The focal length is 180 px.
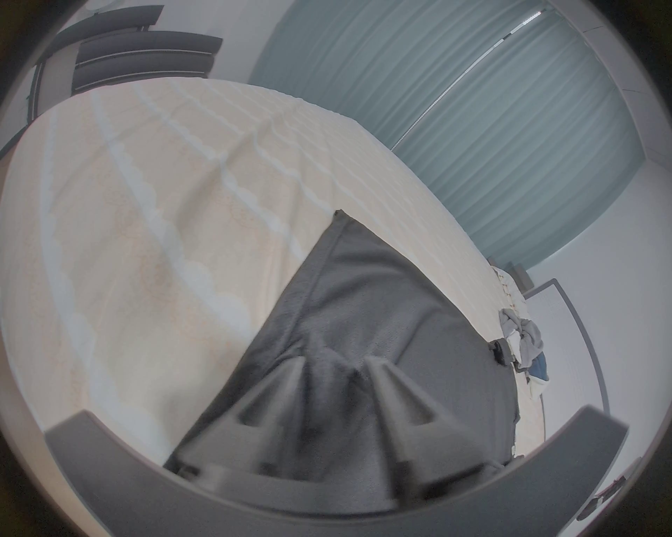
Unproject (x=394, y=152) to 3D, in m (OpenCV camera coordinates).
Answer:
(0.478, -0.908, 1.234)

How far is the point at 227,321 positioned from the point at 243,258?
0.044m

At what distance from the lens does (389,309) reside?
0.522ft

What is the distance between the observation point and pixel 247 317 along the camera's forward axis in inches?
3.89

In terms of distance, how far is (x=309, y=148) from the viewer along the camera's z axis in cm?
27.3

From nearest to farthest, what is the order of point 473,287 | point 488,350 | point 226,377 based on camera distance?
point 226,377 < point 488,350 < point 473,287

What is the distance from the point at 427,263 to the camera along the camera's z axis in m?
0.290

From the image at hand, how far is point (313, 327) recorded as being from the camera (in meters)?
0.111

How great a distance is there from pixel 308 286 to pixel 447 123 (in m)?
1.564

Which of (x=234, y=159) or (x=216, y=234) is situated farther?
(x=234, y=159)

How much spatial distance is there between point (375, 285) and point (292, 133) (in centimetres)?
29.9

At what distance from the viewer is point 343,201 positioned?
0.235 m

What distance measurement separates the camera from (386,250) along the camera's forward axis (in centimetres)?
20.8

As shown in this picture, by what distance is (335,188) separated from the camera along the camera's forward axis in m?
0.240

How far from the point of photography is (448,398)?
144 mm

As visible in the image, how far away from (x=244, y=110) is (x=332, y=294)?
34.8cm

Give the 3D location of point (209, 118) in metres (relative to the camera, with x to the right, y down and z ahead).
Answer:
(-0.170, -0.206, 0.173)

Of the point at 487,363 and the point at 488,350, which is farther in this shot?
the point at 488,350

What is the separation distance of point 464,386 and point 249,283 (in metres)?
0.266

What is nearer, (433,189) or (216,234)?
(216,234)

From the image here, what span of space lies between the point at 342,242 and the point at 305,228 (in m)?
0.038

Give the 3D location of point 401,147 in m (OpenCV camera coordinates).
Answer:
(0.521, -0.930, 1.190)

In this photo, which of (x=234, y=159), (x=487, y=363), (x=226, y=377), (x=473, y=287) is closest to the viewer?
(x=226, y=377)
